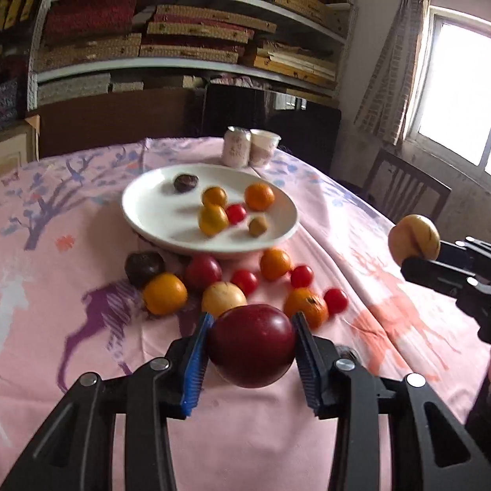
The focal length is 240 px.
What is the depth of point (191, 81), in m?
1.029
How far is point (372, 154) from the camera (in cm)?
137.5
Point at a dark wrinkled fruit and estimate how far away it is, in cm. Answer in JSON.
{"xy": [141, 267], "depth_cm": 22.8}
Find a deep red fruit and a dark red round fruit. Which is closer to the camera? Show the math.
Deep red fruit: at (336, 299), depth ≈ 24.6 cm
Dark red round fruit: at (251, 340), depth ≈ 9.3 cm
Compare the depths: 9.3 < 24.6
Answer: dark red round fruit
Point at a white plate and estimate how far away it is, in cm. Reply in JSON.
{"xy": [163, 215], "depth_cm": 32.6}
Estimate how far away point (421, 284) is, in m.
0.125
